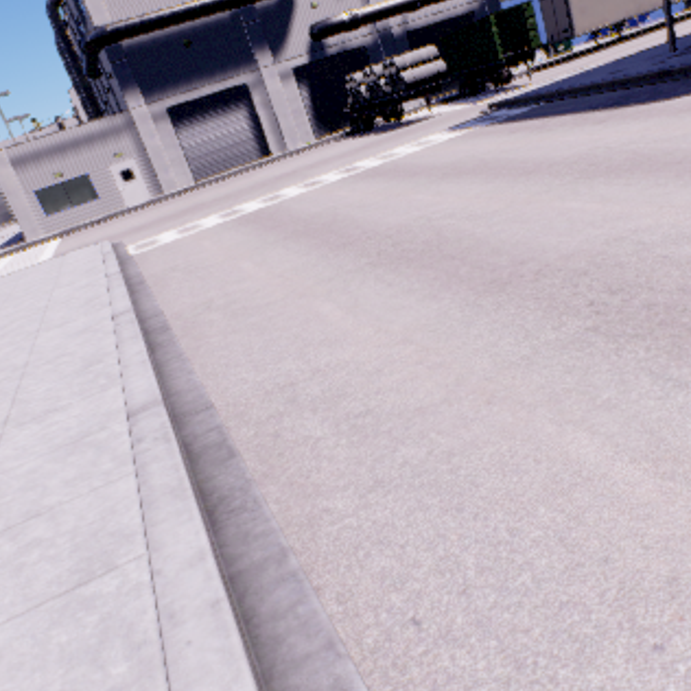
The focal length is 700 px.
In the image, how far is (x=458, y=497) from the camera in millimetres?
4005

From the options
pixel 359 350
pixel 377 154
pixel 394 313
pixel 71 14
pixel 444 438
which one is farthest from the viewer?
pixel 71 14

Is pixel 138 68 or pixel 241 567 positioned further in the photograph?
pixel 138 68

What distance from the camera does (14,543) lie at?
4745mm

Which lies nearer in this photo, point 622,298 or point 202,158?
point 622,298

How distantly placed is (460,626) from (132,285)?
12951 millimetres

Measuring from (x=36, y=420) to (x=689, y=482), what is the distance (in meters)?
6.16

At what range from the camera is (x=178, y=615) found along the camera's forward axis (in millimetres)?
3358

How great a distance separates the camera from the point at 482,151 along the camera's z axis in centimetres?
1737

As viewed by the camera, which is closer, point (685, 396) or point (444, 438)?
point (685, 396)

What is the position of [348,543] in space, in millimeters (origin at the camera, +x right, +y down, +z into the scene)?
(27, 1126, 3946)

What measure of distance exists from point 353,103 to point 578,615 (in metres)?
40.5

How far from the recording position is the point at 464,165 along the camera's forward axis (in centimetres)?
1623

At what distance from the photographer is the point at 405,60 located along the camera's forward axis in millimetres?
33697

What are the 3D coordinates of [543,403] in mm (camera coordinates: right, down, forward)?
(1356, 398, 4692)

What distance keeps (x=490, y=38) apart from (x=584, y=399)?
3435 centimetres

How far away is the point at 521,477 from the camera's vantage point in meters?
3.97

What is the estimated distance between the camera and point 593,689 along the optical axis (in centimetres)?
256

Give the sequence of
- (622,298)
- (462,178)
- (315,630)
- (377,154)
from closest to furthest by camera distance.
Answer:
(315,630), (622,298), (462,178), (377,154)

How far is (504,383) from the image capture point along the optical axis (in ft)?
16.9

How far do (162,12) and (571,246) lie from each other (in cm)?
3808

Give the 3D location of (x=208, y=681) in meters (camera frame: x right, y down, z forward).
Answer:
(-0.56, 1.38, 2.87)

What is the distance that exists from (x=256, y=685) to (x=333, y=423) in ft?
9.15
